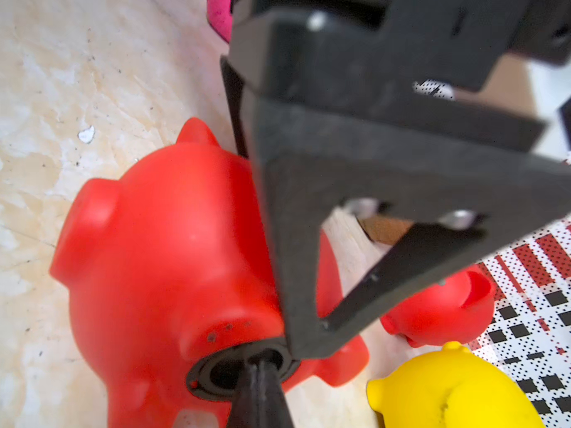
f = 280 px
<question>how much do we shift the wrist sideways to center the fingers on the red piggy bank at 447,313
Measure in inches. Number only. Positive means left.</question>
<answer>-7.3</answer>
<question>Moving forward 3 inches along where it's aimed, does the hand stay short of the red piggy bank at 447,313? Return a boolean.</question>
<answer>true</answer>
